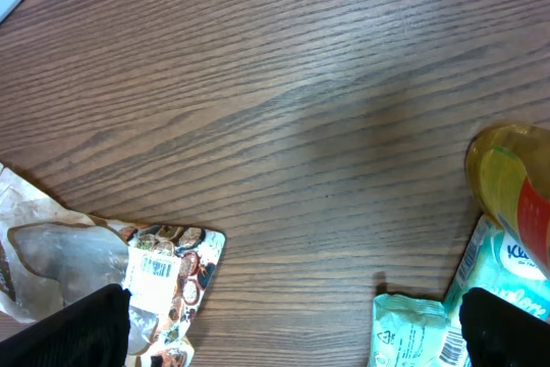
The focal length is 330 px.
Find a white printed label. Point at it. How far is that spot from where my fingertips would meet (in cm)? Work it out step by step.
Where the fingertips would meet: pixel (302, 303), depth: about 9.5 cm
White printed label: pixel (154, 268), depth: about 25.0 cm
Forward = object depth - fingertip depth = 25.0 - 9.5 = 15.5 cm
Right of the fingertips: about -11.3 cm
Down from the fingertips: about 3.1 cm
Total distance = sqrt(forward^2 + right^2 + down^2) = sqrt(15.5^2 + (-11.3)^2 + 3.1^2) = 19.4 cm
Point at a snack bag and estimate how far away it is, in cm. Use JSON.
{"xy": [60, 251], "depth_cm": 28.5}
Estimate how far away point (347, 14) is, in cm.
19.4
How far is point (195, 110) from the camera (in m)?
0.23
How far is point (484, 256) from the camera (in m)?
0.20
